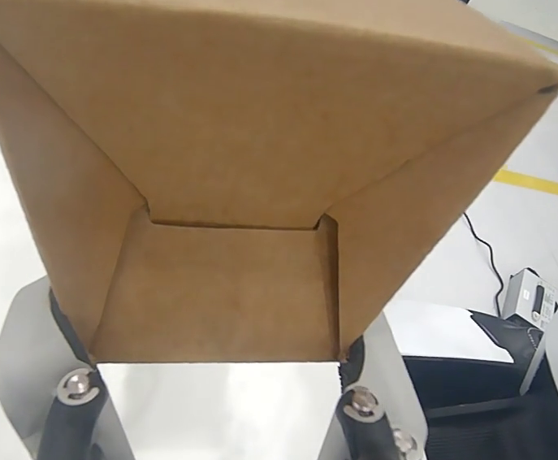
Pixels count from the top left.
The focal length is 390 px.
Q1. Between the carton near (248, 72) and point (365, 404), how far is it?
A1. 7.5 centimetres

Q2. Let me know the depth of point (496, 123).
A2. 7.2 centimetres

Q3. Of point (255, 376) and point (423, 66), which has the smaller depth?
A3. point (423, 66)

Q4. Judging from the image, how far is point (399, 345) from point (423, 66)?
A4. 71.2 centimetres

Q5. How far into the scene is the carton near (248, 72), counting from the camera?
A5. 6.0 centimetres

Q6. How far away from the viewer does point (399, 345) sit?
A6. 70.8 centimetres

